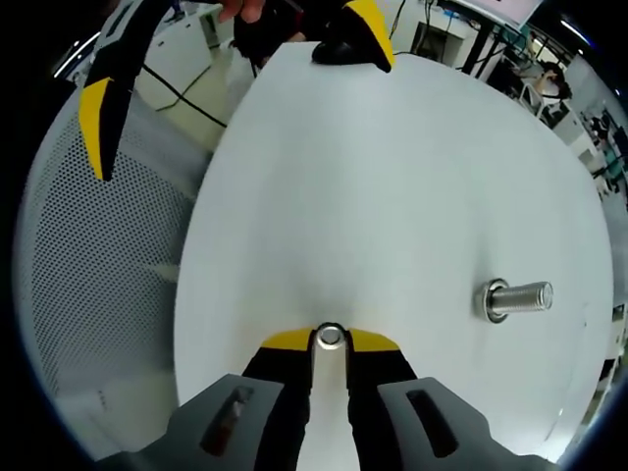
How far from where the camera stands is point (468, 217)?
5.65 inches

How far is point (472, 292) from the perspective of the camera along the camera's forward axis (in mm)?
127

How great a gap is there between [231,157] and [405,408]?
200 millimetres

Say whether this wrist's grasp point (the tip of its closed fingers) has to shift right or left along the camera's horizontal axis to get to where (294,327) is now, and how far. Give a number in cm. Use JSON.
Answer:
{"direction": "left", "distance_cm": 2.1}

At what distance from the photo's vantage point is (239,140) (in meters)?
0.167

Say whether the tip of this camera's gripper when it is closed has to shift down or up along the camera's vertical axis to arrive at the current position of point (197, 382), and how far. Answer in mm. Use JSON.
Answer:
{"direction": "down", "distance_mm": 46}

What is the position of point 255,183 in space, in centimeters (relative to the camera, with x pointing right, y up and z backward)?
(-5.1, 4.5, -15.3)

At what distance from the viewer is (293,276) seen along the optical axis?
0.437ft

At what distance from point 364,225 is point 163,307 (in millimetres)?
175

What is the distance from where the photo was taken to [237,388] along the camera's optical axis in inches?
2.04

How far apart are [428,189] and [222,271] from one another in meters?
0.169

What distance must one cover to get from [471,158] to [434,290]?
14.6cm

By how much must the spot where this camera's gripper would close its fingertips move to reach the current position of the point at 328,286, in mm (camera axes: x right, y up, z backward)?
(1, 33, -6)

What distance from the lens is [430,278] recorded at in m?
0.131

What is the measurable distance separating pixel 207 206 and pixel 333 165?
0.346 feet

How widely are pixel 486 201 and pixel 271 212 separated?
7.52 inches

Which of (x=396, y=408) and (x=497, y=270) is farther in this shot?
(x=497, y=270)

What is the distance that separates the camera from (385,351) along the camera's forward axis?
7.8 cm

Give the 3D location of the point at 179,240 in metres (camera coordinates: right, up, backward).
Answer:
(-0.120, 0.000, -0.148)

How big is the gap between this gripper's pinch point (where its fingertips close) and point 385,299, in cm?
4.4

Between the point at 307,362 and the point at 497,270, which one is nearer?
the point at 307,362

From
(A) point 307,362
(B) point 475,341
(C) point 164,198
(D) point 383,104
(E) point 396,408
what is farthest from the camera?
(D) point 383,104

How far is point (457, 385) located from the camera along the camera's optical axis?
0.348 feet

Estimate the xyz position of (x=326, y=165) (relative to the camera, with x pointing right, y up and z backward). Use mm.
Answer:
(4, 59, -156)

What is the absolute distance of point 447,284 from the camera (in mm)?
129

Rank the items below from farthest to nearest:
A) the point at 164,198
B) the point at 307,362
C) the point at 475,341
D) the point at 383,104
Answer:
the point at 383,104 > the point at 164,198 > the point at 475,341 > the point at 307,362

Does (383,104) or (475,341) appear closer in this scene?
(475,341)
